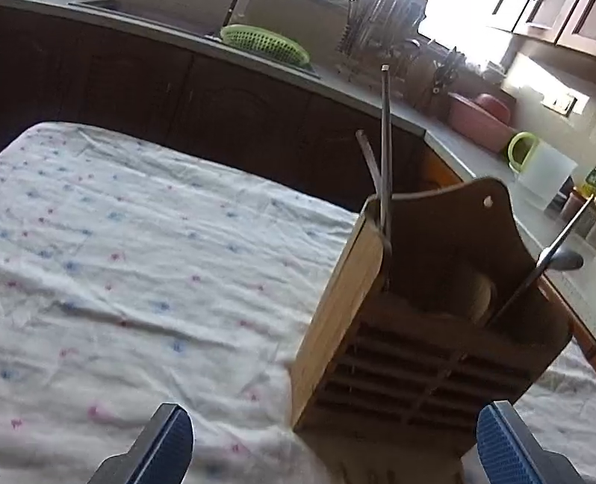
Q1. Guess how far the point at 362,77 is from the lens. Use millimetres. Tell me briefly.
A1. Around 1551 mm.

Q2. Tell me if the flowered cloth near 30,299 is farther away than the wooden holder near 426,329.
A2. Yep.

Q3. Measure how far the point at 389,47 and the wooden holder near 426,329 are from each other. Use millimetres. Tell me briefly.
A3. Looks like 1472 mm.

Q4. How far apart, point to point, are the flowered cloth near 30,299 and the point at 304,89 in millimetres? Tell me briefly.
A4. Around 1070 mm, point to point.

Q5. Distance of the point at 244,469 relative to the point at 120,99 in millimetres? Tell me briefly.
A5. Best guess: 1180 mm.

